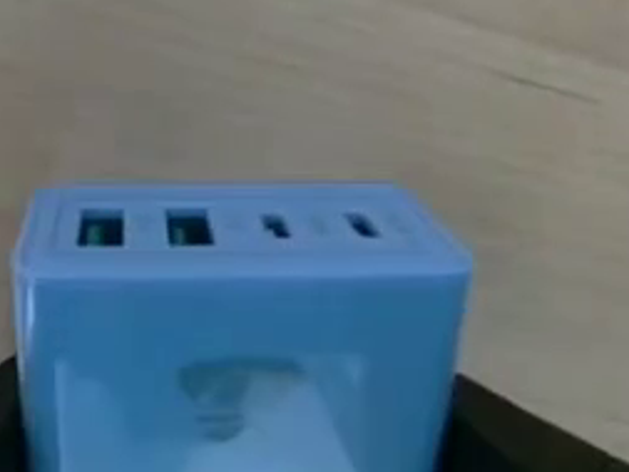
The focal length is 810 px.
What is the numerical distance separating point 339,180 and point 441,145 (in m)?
0.012

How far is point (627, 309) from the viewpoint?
11.4 centimetres

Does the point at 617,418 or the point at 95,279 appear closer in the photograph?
the point at 95,279

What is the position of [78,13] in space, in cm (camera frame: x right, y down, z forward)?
(-2.5, -2.4, 8.2)

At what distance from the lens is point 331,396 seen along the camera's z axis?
0.078m

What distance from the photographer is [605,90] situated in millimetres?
101

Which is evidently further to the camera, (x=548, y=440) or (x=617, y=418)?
(x=617, y=418)

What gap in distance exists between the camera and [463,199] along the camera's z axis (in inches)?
4.02

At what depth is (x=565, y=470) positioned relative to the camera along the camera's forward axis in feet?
0.253

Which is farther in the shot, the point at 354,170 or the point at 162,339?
the point at 354,170

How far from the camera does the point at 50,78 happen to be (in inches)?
3.31

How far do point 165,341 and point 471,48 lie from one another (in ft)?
0.159

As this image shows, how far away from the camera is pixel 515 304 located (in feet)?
0.360

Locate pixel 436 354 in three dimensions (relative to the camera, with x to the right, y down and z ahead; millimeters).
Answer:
(11, 11, 79)

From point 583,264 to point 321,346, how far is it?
1.85 inches

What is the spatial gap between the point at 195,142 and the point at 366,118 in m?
0.020

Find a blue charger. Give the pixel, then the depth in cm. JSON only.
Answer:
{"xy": [234, 435], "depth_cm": 7.7}

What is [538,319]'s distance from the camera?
0.111 metres
